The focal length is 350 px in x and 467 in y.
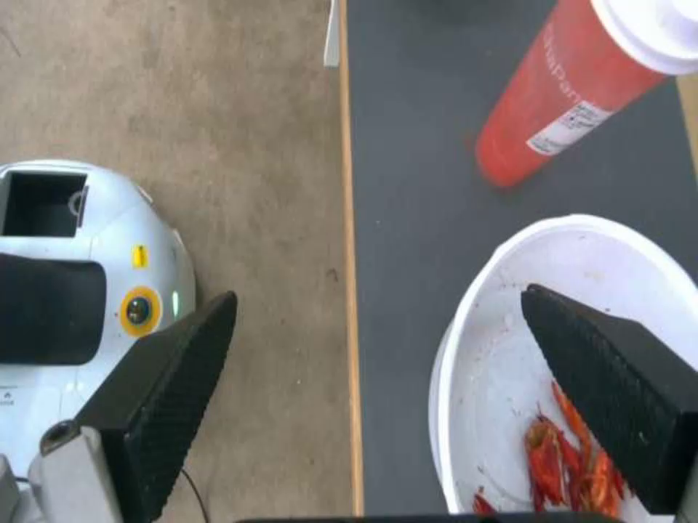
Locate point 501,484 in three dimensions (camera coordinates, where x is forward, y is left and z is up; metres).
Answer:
(0.316, -0.137, -0.150)

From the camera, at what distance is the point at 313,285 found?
113.2 centimetres

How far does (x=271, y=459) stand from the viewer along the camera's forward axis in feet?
3.392

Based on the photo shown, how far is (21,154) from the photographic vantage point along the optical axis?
108.4cm

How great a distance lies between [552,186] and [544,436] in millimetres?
196

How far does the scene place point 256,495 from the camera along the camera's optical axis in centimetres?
101.5

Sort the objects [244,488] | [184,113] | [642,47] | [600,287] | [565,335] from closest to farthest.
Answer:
1. [565,335]
2. [642,47]
3. [600,287]
4. [244,488]
5. [184,113]

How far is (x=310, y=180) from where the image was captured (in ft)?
3.900

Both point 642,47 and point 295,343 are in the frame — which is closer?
point 642,47

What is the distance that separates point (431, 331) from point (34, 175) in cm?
101.8

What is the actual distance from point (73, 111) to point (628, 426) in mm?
1466

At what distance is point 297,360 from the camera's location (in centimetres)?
108.8

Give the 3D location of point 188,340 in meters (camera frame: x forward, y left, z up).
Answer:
(0.094, 0.043, -0.015)

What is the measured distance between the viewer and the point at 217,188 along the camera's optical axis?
1142mm

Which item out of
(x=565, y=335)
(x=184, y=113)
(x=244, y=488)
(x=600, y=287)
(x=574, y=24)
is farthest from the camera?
(x=184, y=113)

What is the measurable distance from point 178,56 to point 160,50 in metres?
0.062

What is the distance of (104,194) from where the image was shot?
2.767 ft

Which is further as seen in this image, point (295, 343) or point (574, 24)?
point (295, 343)

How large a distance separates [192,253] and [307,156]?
1.450ft

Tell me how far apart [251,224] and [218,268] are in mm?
145

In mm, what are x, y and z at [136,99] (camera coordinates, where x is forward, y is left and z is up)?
(1153, 703, 407)

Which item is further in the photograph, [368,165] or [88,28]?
[88,28]

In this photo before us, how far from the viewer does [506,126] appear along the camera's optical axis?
30.9 cm
